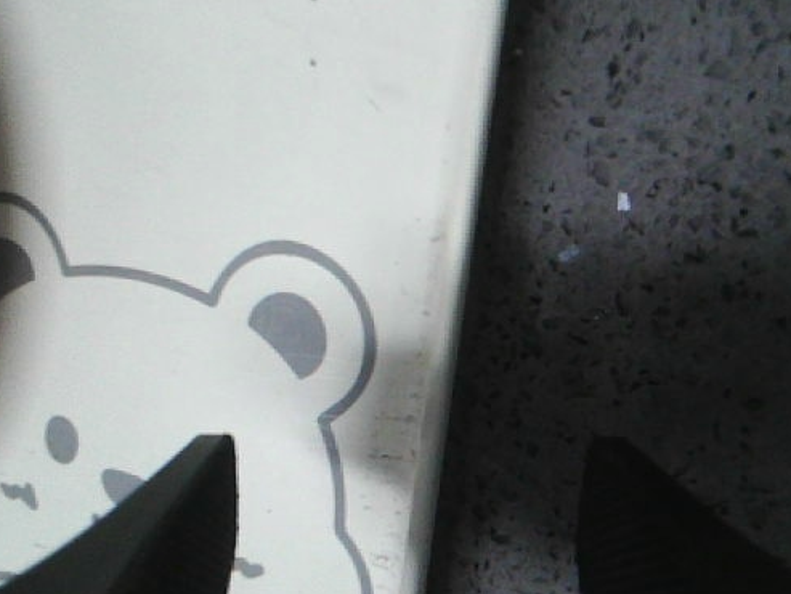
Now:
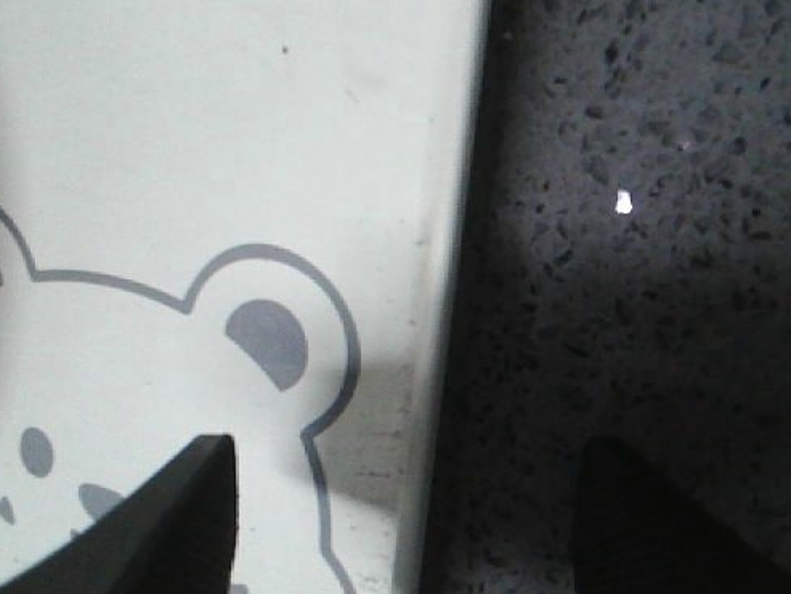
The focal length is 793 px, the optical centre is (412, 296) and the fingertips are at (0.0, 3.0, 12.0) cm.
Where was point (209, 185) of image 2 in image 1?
[237, 186]
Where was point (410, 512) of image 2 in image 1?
[422, 492]
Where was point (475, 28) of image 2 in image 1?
[490, 45]
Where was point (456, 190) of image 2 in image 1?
[470, 191]
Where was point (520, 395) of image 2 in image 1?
[526, 382]
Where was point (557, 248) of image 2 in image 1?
[562, 244]
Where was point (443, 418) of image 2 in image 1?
[454, 403]
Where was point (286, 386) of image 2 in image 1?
[305, 374]
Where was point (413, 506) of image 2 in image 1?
[424, 486]
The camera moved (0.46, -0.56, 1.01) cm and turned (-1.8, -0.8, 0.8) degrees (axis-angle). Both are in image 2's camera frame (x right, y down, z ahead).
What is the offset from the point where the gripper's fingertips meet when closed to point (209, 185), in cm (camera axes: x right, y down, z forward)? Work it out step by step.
In image 1: (237, 186)
Lens distortion: small
Without the rotation = (237, 186) rotated by (1.8, 0.8, -0.8) degrees = (246, 163)
Disparity in x = 246 - 209 = 37 px
Pixels from centre = 246 - 412 = -166 px
Depth = (focal length * move right - pixels from centre * move ahead) / disparity = (793 * 0.46 - (-166) * 1.01) / 37 = (364.78 - (-167.66)) / 37 = 532.44 / 37 = 14.4 cm
Right of the camera = (x - centre x) * depth / focal length = (209 - 412) * 14.4 / 793 = -3.7 cm
Down from the camera = (y - centre y) * depth / focal length = (185 - 296) * 14.4 / 793 = -2.0 cm
From the fingertips = (right, down, depth) - fingertips = (-3.7, -2.0, 14.4) - (0.0, 3.0, 12.0) = (-3.7, -5.0, 2.4) cm
Is that point where the fingertips would close? no
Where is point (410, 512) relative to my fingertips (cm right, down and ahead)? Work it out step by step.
In image 1: (422, 492)
Lens distortion: small
Without the rotation = (422, 492) rotated by (1.8, 0.8, -0.8) degrees = (436, 466)
Disparity in y = 466 - 512 = -46 px
Pixels from centre = 466 - 296 = 170 px
Depth = (focal length * move down - pixels from centre * move ahead) / disparity = (793 * (-0.56) - 170 * 1.01) / (-46) = (-444.08 - 171.7) / (-46) = -615.78 / (-46) = 13.4 cm
Right of the camera = (x - centre x) * depth / focal length = (410 - 412) * 13.4 / 793 = 0.0 cm
Down from the camera = (y - centre y) * depth / focal length = (512 - 296) * 13.4 / 793 = 3.6 cm
From the fingertips = (right, down, depth) - fingertips = (0.0, 3.6, 13.4) - (0.0, 3.0, 12.0) = (0.0, 0.6, 1.4) cm
Is that point where the fingertips would close? maybe
